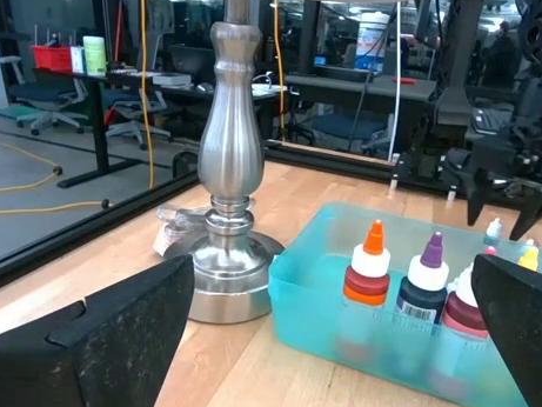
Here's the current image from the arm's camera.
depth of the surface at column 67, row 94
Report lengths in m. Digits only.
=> 3.352
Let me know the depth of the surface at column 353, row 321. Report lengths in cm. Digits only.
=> 28.0
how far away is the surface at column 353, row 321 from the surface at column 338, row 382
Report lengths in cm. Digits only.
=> 5.3
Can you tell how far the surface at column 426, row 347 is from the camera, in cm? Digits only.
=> 26.1
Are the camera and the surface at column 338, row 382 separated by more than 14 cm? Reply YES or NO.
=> YES.
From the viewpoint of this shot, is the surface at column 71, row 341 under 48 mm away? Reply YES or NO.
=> NO.
